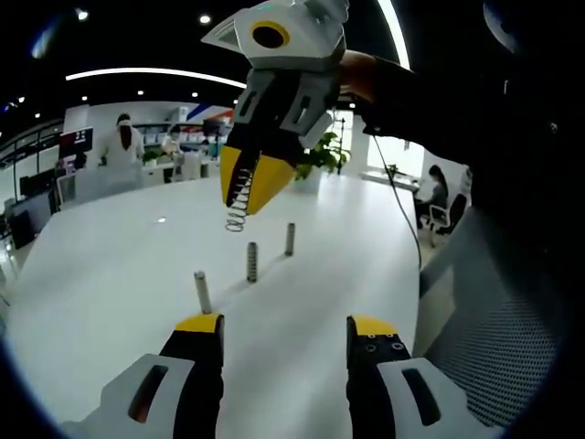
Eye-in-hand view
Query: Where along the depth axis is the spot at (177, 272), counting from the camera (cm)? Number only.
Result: 25.8
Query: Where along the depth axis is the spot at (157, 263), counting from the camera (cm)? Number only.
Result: 26.7
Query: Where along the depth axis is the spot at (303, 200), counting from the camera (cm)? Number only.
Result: 74.4
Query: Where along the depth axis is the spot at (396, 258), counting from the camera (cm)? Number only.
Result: 35.2
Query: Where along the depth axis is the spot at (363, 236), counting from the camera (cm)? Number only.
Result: 45.3
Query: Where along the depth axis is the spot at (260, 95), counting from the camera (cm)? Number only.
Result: 13.5
